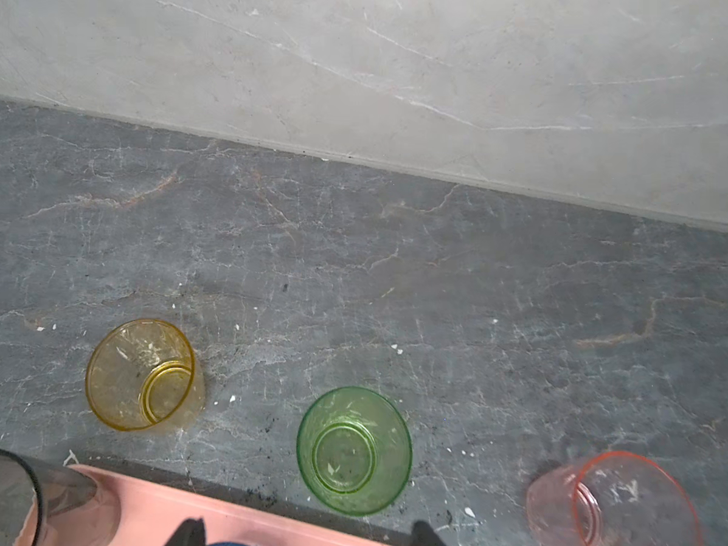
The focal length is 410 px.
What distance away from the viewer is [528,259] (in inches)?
19.30

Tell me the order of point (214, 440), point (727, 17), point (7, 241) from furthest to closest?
point (7, 241)
point (727, 17)
point (214, 440)

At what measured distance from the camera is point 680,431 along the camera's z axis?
42.7cm

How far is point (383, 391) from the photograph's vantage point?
1.314 feet

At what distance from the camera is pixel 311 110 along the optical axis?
0.49 metres

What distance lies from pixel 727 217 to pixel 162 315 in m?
0.66

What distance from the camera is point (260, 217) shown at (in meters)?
0.47

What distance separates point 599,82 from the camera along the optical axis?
436mm

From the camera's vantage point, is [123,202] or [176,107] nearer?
[123,202]

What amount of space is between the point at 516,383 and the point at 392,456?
163 mm

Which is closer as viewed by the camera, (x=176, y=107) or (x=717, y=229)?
(x=176, y=107)

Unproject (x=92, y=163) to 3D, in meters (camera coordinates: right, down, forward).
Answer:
(-0.336, -0.126, 0.471)

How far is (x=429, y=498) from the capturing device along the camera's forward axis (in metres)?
0.36

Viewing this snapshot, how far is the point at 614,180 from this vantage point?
529mm

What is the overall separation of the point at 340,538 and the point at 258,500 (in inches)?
3.02

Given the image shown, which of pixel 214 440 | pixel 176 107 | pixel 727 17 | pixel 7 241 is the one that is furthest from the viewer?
pixel 176 107

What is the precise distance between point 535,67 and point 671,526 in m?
0.37

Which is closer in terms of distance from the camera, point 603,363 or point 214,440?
point 214,440

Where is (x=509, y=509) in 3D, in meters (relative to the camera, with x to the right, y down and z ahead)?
(0.126, 0.198, 0.371)

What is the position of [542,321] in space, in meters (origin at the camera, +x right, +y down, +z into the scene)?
(0.182, 0.050, 0.458)

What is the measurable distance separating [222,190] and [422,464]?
355mm

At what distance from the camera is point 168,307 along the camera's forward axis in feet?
1.33

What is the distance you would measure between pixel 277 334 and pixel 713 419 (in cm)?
42.9
